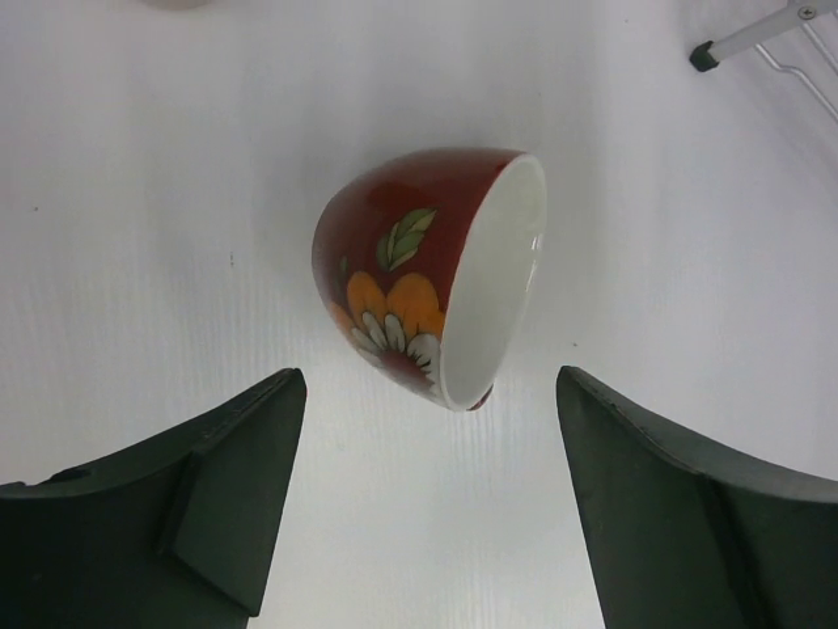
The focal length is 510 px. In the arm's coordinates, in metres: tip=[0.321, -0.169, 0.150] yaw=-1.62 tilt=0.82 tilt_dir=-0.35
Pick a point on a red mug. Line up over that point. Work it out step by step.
Red mug: pixel (426, 249)
Where the gripper would land: (401, 360)
Offset right in the image: about 0.007 m
Offset up in the image: about 0.038 m
Image right, in the arm's axes = (cos(yaw), sin(yaw)) = (cos(-1.62), sin(-1.62)) = (-0.049, -0.999)
Image up, in the arm's axes = (-sin(yaw), cos(yaw)) = (0.999, -0.049)
Move = offset right * image right + offset up * image up = 0.007 * (-0.049, -0.999) + 0.038 * (0.999, -0.049) = (0.038, -0.009) m
Target = tip + move = (0.321, -0.169) + (0.038, -0.009) = (0.359, -0.178) m
Distance to move = sqrt(0.038^2 + (-0.009)^2) = 0.039 m
Already lined up (within 0.02 m)? 0.039 >= 0.02, so no
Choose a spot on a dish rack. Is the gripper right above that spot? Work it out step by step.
Dish rack: pixel (720, 49)
Where the gripper would land: (401, 360)
Offset right in the image: about 0.214 m
Offset up in the image: about 0.158 m
Image right, in the arm's axes = (cos(yaw), sin(yaw)) = (cos(-1.62), sin(-1.62)) = (-0.049, -0.999)
Image up, in the arm's axes = (-sin(yaw), cos(yaw)) = (0.999, -0.049)
Move = offset right * image right + offset up * image up = 0.214 * (-0.049, -0.999) + 0.158 * (0.999, -0.049) = (0.147, -0.222) m
Target = tip + move = (0.321, -0.169) + (0.147, -0.222) = (0.468, -0.391) m
Distance to move = sqrt(0.147^2 + (-0.222)^2) = 0.266 m
Lined up (within 0.02 m)? 0.266 >= 0.02, so no
